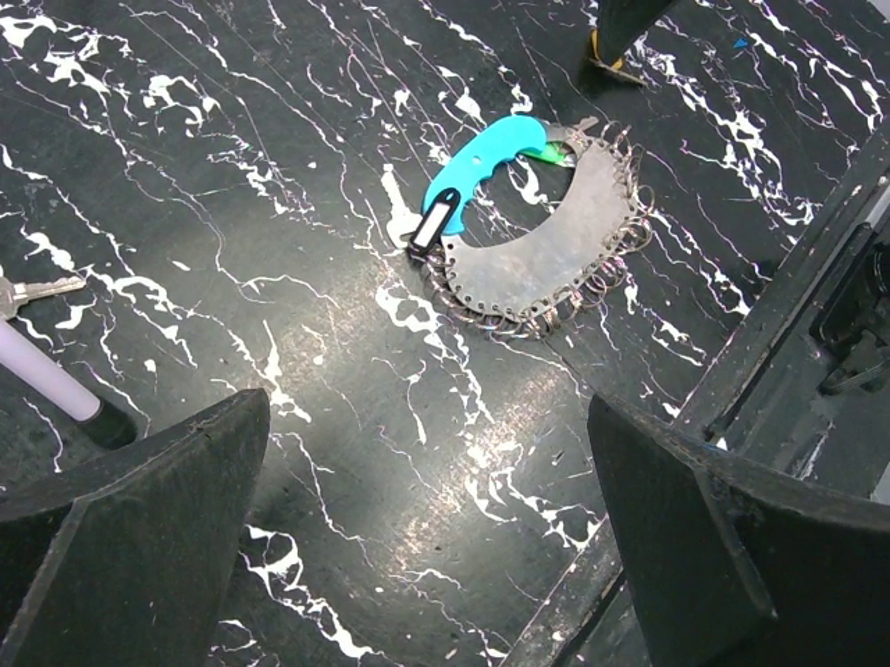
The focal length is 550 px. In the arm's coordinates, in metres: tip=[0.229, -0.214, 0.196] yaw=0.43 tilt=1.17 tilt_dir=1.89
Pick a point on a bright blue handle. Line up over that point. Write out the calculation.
Bright blue handle: pixel (511, 135)
Where the gripper would land: (354, 452)
Error right in the image ≈ 0.097 m
Error up in the image ≈ 0.216 m
Image right, in the arm's axes = (cos(yaw), sin(yaw)) = (cos(0.43), sin(0.43)) = (0.909, 0.417)
Image up, in the arm's axes = (-sin(yaw), cos(yaw)) = (-0.417, 0.909)
Move = error right × image right + error up × image up = 0.097 × (0.909, 0.417) + 0.216 × (-0.417, 0.909) = (-0.002, 0.237) m
New position = tip + move = (0.229, -0.214) + (-0.002, 0.237) = (0.227, 0.023) m
Distance to move = √((-0.002)² + 0.237²) = 0.237 m
Lined up before moving (within 0.02 m)? 0.237 ≥ 0.02, so no
